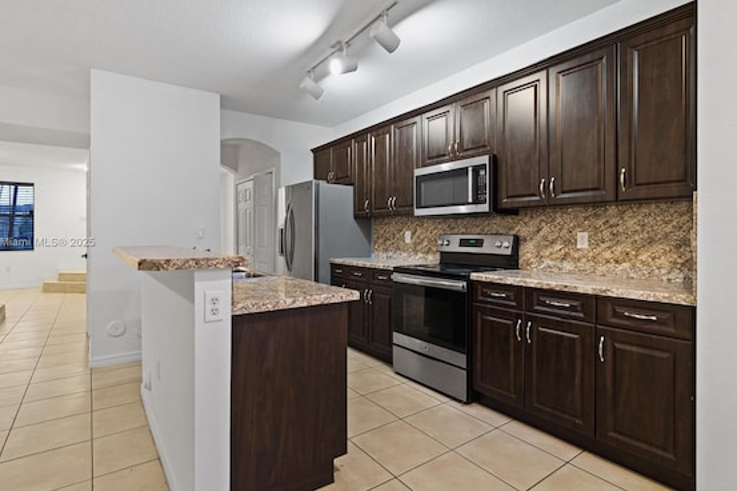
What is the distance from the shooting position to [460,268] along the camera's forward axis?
10.3ft

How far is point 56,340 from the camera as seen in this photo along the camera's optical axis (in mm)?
4268

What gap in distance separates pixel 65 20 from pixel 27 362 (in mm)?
2921

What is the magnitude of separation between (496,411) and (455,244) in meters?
1.41

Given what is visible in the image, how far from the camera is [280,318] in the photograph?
166cm

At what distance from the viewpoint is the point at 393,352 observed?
342cm

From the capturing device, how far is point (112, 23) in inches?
107

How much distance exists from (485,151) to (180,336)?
244cm

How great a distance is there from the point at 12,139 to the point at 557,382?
18.9 feet

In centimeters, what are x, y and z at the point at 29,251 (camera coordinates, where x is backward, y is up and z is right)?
(-796, -12, -696)

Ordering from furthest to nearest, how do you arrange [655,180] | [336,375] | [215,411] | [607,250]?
[607,250]
[655,180]
[336,375]
[215,411]

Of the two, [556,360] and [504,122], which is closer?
[556,360]

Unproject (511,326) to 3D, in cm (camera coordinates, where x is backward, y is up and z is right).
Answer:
(-253, -50, 88)

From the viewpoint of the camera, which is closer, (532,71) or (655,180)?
(655,180)

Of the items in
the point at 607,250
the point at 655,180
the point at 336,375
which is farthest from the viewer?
the point at 607,250

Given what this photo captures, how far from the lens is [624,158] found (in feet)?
7.61

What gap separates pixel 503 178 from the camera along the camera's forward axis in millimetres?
2951

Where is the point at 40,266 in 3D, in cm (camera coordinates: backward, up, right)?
(-808, -43, -683)

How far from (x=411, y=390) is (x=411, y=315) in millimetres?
557

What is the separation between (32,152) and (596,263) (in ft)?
26.8

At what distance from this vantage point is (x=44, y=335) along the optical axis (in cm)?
447

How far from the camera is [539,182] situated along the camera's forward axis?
107 inches

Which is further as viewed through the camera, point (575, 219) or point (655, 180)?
point (575, 219)
